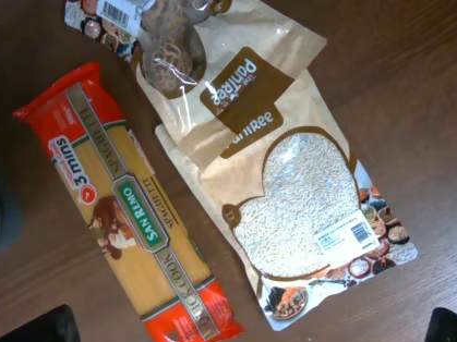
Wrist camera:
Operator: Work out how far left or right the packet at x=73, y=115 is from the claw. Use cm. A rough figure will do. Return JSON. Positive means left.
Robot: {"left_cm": 18}
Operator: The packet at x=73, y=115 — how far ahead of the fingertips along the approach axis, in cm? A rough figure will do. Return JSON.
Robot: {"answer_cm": 27}
